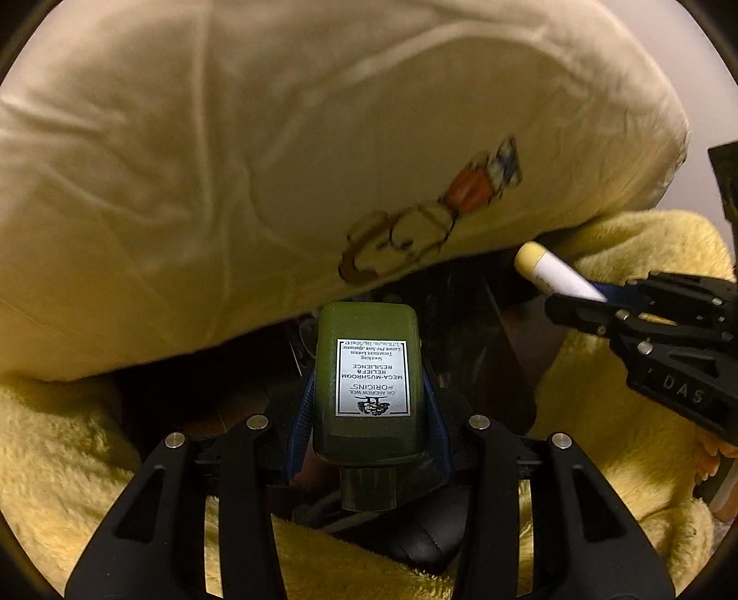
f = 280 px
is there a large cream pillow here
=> yes
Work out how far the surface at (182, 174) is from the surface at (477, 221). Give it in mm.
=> approx. 162 mm
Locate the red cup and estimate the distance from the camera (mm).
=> no red cup in this image
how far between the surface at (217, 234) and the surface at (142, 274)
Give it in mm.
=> approx. 35 mm
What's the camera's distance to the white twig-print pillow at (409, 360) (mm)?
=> not found
